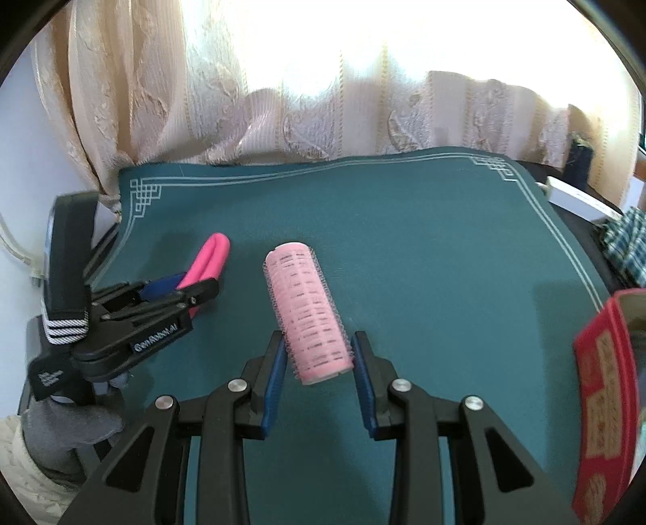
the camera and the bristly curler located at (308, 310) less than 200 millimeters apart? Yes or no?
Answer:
yes
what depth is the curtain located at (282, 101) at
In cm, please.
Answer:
It's about 30.2 centimeters away.
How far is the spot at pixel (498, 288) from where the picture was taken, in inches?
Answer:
6.8 inches, roughly.
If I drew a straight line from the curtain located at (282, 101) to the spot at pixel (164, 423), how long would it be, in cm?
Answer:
My estimate is 39.4 centimeters.
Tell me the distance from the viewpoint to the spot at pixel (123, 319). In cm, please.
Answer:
About 12.1 centimeters.
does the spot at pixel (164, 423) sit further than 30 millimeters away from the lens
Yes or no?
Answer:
yes
